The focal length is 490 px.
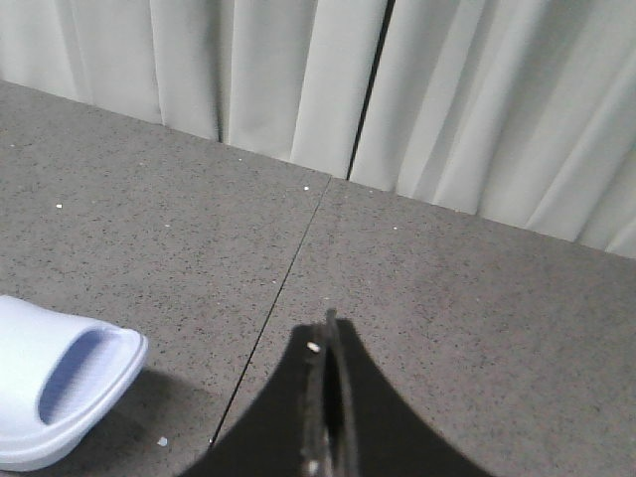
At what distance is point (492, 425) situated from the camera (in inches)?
17.85

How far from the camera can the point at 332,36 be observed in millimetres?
579

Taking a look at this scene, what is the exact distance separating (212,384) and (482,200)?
45.5 centimetres

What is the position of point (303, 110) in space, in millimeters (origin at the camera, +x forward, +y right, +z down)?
(655, -15, -156)

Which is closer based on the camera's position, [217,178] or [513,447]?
[513,447]

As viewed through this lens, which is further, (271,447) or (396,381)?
(396,381)

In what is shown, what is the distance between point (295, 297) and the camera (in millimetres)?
533

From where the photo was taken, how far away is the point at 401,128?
644 mm

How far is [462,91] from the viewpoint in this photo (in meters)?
0.604

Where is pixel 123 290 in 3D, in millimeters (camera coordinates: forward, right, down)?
(505, -196, 65)

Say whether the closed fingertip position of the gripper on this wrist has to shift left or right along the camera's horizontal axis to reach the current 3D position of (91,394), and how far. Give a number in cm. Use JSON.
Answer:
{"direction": "left", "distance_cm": 14.8}

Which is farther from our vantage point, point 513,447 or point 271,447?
point 513,447

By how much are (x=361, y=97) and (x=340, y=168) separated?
0.117 meters

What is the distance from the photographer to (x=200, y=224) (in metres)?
0.600

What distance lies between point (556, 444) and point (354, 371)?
0.452 metres

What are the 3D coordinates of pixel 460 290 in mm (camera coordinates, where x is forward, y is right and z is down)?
(583, 173, 75)

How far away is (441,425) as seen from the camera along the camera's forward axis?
445mm

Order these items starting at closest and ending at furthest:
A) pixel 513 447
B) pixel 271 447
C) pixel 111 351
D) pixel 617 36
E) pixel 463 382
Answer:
1. pixel 271 447
2. pixel 111 351
3. pixel 513 447
4. pixel 463 382
5. pixel 617 36

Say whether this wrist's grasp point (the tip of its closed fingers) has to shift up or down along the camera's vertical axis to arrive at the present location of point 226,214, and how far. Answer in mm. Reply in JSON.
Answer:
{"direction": "up", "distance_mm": 48}

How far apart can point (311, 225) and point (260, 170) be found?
13.3 centimetres

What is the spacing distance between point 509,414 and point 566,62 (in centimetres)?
39.4

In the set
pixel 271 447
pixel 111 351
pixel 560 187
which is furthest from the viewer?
pixel 560 187

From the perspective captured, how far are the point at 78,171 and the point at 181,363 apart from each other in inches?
13.00

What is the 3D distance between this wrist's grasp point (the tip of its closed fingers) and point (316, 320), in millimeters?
403

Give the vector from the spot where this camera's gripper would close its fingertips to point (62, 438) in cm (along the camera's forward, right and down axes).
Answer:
(19.1, -16.0, 10.0)

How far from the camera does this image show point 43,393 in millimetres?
320

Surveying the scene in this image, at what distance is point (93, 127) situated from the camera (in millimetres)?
722
